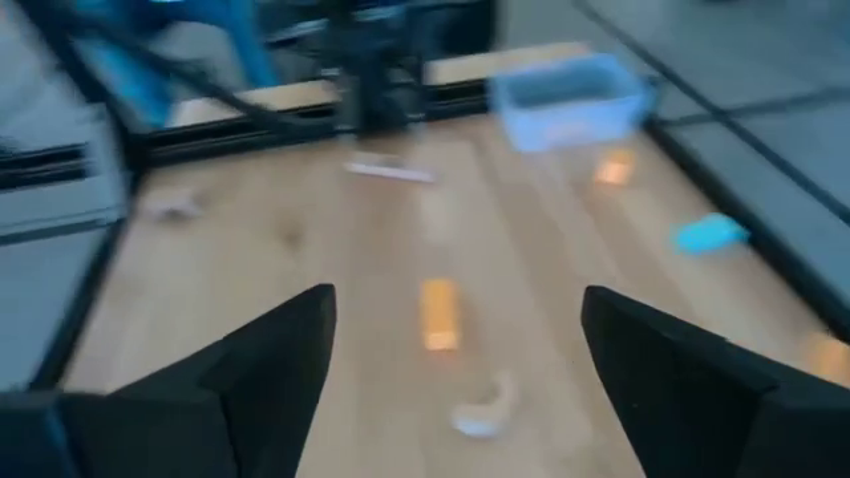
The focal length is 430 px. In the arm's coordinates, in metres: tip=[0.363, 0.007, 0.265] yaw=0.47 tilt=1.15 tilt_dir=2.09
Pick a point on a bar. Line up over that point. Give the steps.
Bar: at (438, 315)
Going straight down, the gripper lands: below the image
Error right in the image ≈ -0.021 m
Error up in the image ≈ 0.173 m
Image right, in the arm's axes = (cos(yaw), sin(yaw)) = (cos(0.47), sin(0.47)) = (0.892, 0.453)
Image up, in the arm's axes = (-sin(yaw), cos(yaw)) = (-0.453, 0.892)
Move = error right × image right + error up × image up = -0.021 × (0.892, 0.453) + 0.173 × (-0.453, 0.892) = (-0.097, 0.145) m
Goal = tip + move = (0.363, 0.007) + (-0.097, 0.145) = (0.266, 0.152) m
Length of the move = √((-0.097)² + 0.145²) = 0.174 m
Lined up before moving (within 0.02 m)? 0.174 ≥ 0.02, so no
